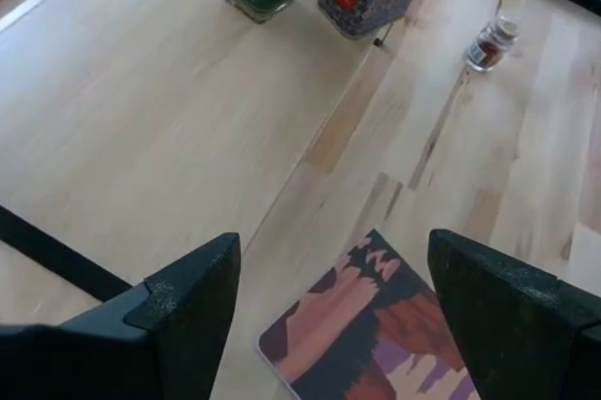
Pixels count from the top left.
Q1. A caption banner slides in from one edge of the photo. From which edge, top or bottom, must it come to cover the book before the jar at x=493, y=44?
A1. Bottom

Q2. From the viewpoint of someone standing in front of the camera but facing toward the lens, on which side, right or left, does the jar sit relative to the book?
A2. Left

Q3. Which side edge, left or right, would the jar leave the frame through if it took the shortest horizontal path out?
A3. Right

